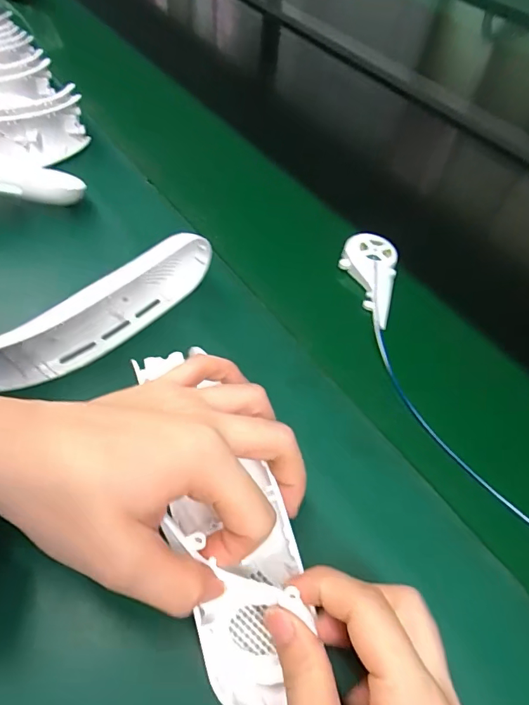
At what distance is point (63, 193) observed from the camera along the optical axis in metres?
0.378

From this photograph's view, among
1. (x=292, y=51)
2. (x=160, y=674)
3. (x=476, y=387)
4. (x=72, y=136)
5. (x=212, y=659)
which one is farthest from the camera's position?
(x=292, y=51)

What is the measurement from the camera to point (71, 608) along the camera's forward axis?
227 millimetres

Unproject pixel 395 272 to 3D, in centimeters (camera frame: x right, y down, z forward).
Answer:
(11.1, -6.8, 38.2)

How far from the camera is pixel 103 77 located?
30.30 inches

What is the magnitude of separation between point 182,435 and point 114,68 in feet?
2.569

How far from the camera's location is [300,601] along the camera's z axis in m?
0.189

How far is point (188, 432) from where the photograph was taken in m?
0.181

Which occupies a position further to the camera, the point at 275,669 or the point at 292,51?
the point at 292,51

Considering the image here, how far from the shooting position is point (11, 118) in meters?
0.395

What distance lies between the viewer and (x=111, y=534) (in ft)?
0.523

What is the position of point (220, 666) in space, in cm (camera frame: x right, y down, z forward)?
(-1.9, 13.6, 19.5)

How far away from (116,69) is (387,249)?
0.623 metres

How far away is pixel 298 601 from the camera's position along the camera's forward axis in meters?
0.189

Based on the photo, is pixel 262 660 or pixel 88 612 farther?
pixel 88 612

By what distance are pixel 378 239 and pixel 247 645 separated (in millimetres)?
321

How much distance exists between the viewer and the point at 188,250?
0.341 m

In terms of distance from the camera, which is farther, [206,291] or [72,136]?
[72,136]

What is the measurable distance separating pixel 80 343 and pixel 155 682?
202 mm

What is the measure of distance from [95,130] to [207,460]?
17.11 inches

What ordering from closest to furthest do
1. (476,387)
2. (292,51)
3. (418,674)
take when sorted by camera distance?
(418,674) → (476,387) → (292,51)

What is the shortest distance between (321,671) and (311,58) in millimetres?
843

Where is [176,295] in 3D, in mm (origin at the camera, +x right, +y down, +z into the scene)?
(-68, -44, 347)
